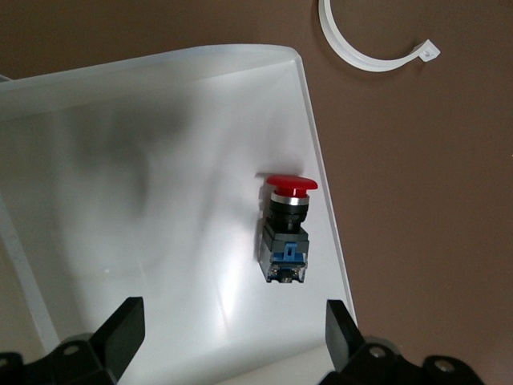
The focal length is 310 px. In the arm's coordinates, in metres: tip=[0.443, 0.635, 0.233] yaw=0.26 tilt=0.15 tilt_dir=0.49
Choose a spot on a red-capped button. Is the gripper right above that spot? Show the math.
Red-capped button: pixel (292, 186)
Spot straight below the gripper: (227, 255)
Error right in the image ≈ 0.046 m
Error up in the image ≈ 0.059 m
Image right, in the arm's axes = (cos(yaw), sin(yaw)) = (cos(0.26), sin(0.26)) = (0.966, 0.257)
Image up, in the arm's axes = (-sin(yaw), cos(yaw)) = (-0.257, 0.966)
Move = error right × image right + error up × image up = 0.046 × (0.966, 0.257) + 0.059 × (-0.257, 0.966) = (0.029, 0.069) m
New position = tip + move = (0.443, 0.635) + (0.029, 0.069) = (0.472, 0.704) m
Distance to move = √(0.029² + 0.069²) = 0.075 m
Lined up (within 0.02 m)? 0.075 ≥ 0.02, so no
